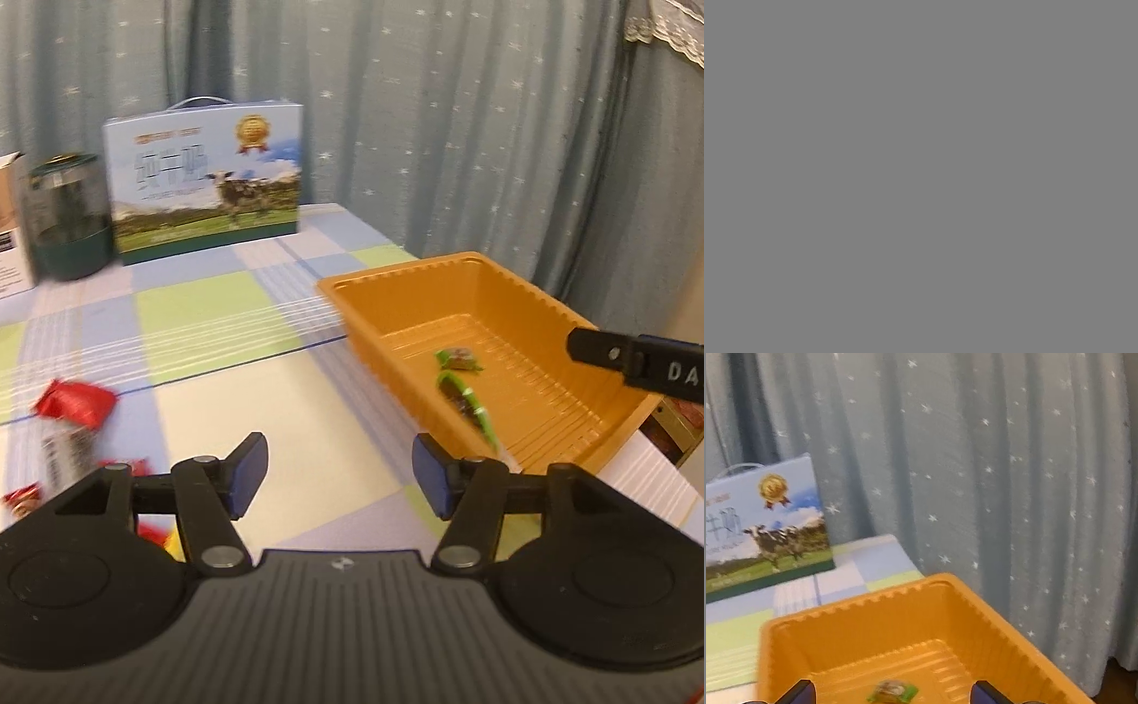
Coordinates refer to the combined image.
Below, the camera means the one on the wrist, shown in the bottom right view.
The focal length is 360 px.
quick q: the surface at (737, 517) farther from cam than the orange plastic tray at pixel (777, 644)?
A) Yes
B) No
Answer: A
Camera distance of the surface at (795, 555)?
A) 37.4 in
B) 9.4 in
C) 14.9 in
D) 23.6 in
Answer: D
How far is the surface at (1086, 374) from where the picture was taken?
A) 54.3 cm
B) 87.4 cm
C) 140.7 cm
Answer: B
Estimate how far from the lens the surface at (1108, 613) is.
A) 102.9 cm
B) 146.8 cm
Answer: A
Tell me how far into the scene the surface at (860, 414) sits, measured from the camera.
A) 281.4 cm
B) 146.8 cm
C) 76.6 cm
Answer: C
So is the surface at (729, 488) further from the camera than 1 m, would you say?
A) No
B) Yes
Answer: A
